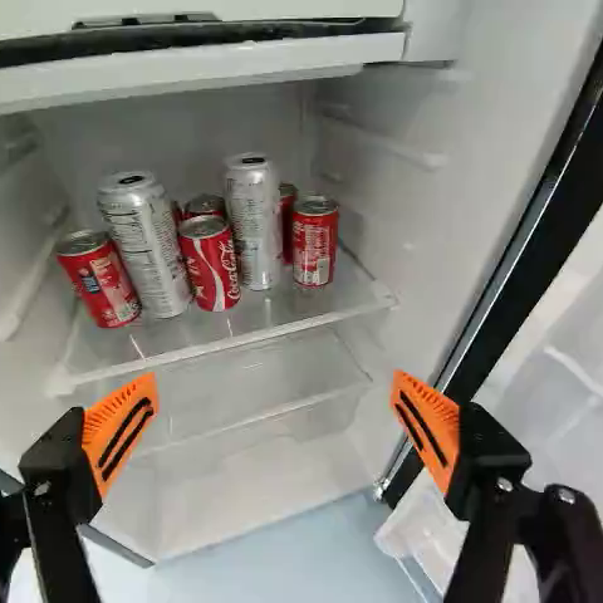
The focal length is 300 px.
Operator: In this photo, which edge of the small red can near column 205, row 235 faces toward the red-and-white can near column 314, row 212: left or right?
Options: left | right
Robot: right
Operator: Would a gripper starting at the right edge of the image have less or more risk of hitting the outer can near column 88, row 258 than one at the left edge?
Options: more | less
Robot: less
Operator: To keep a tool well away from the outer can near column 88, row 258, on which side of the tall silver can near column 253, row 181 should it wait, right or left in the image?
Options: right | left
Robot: right
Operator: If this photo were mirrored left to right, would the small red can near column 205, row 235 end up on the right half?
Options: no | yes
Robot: yes
